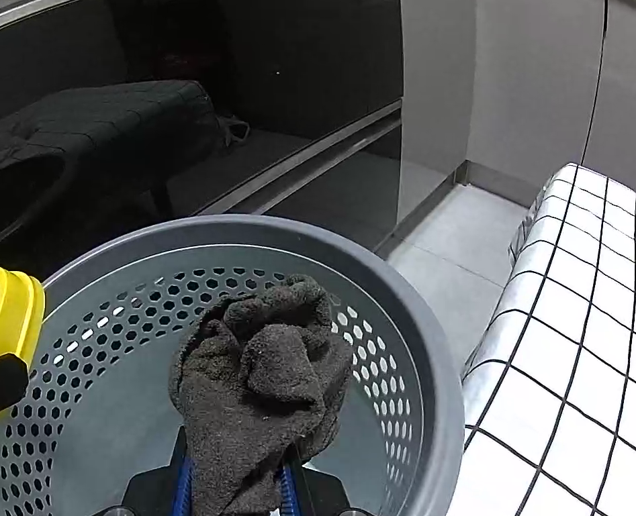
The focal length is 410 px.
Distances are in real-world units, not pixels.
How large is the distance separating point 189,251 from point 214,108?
0.602 feet

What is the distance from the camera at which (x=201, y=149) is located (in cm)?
39.1

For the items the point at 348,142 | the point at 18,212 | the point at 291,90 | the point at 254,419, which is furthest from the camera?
the point at 348,142

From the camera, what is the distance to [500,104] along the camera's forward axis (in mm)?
1046

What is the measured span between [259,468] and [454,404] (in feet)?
0.327

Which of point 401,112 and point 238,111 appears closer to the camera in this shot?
point 238,111

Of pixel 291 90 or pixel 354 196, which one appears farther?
pixel 354 196

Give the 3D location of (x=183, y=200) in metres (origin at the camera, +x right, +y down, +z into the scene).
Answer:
(-0.130, -0.061, 0.394)

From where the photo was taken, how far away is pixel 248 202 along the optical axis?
1.560 ft

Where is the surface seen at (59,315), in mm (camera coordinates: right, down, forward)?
(-169, 32, 232)

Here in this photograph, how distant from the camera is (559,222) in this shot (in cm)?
31.9

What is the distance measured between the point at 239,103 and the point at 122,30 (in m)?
0.155

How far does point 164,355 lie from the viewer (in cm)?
30.5

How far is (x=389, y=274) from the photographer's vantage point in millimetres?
220

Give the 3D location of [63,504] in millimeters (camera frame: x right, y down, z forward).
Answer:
(-165, 159, 197)

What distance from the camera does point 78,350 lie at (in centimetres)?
25.0

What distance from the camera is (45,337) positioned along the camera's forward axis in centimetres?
22.3

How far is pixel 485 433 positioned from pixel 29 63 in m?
0.362

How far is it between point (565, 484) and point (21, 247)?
0.387 metres

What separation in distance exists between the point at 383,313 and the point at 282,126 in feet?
1.068

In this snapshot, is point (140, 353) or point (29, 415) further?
point (140, 353)

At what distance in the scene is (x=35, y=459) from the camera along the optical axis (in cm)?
19.3

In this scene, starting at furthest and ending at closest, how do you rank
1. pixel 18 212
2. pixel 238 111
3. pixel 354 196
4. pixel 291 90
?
pixel 354 196, pixel 291 90, pixel 238 111, pixel 18 212
